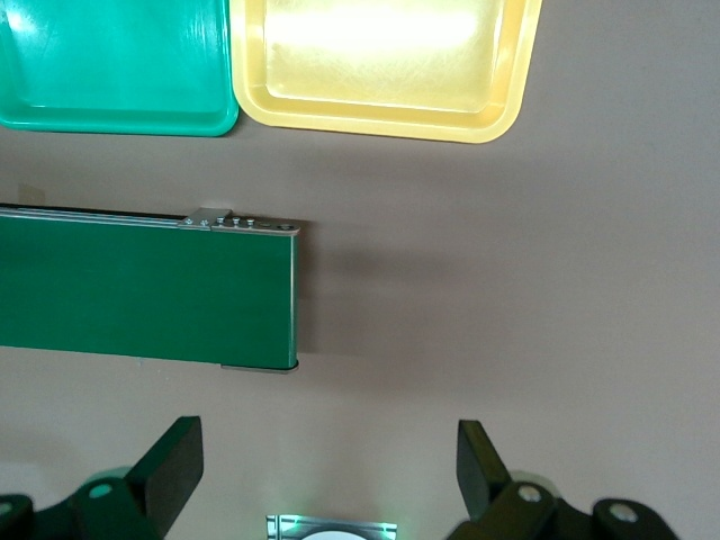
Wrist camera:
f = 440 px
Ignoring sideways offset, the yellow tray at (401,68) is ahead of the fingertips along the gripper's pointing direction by 27 centimetres.
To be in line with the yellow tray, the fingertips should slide 5 centimetres to the right.
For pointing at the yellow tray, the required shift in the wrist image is up.
